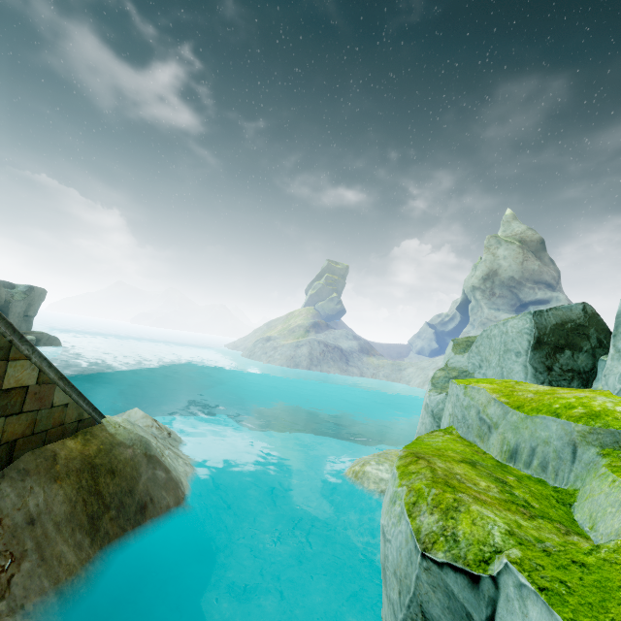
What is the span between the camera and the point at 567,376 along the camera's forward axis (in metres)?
5.59

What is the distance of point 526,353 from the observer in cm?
587

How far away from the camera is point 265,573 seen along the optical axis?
5.47 m

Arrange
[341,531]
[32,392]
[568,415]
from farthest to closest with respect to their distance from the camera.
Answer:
[341,531]
[32,392]
[568,415]

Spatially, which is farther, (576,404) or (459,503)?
(576,404)

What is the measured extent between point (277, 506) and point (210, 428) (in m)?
5.79

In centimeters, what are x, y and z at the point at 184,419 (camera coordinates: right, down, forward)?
(-528, 459, 1305)

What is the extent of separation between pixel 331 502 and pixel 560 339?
6.46 metres

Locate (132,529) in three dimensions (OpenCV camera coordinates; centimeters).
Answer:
(-296, 364, 516)

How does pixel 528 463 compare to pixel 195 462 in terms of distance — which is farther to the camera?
pixel 195 462

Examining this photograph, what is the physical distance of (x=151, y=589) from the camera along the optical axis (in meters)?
4.71

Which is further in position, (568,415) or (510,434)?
(510,434)

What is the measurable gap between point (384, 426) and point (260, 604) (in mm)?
27860

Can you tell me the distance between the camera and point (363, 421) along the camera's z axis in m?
32.4

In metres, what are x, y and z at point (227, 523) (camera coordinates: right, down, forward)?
(-1.76, 4.51, 6.58)

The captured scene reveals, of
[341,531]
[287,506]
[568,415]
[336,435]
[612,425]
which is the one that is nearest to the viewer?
[612,425]

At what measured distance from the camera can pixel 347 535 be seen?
6.91 meters

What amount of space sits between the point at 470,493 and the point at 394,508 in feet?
2.10

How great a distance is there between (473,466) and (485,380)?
7.71ft

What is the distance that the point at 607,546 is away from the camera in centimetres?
164

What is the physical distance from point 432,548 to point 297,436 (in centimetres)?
1154

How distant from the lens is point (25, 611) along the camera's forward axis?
356cm

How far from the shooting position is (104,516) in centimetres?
489
